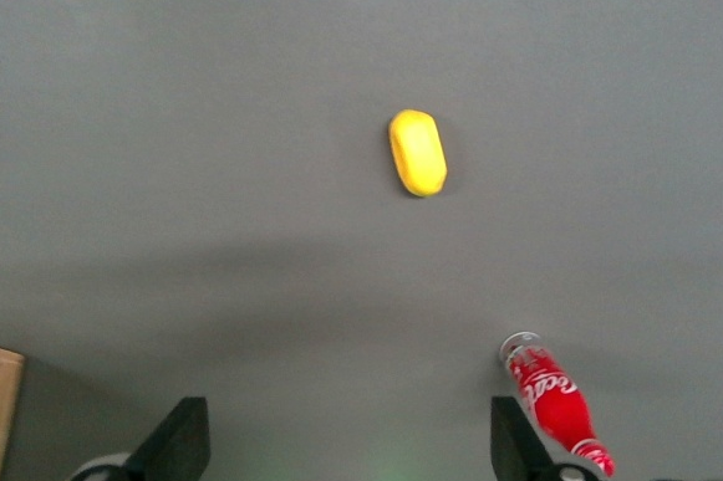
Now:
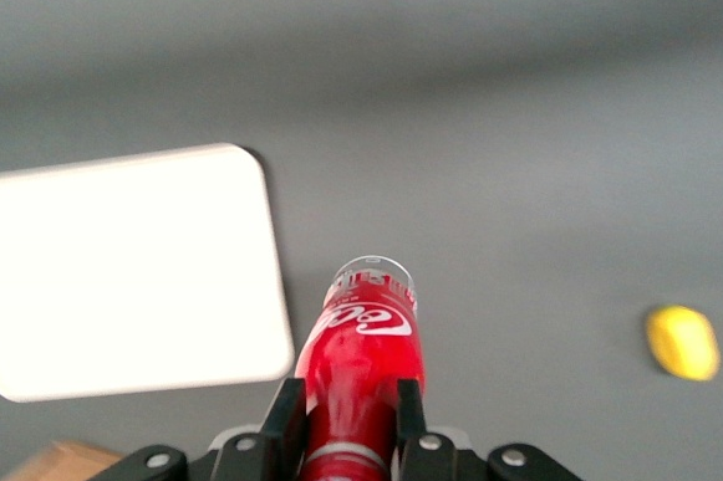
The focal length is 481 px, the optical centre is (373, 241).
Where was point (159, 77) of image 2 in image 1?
out of view
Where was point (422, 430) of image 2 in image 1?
on the gripper
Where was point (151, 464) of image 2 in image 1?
on the gripper
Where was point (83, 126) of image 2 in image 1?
out of view
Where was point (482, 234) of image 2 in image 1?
[180, 0]
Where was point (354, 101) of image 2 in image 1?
out of view
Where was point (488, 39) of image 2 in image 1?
out of view
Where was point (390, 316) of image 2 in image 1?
moved
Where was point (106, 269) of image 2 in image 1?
out of view
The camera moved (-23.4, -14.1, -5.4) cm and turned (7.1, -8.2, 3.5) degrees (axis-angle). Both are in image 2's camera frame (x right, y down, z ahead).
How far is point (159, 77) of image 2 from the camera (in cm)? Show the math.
In image 1: out of view, so can't triangulate
Depth ≈ 50.2 cm
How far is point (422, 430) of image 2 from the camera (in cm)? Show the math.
In image 1: it moves with the camera, so can't triangulate
Depth ≈ 11.4 cm
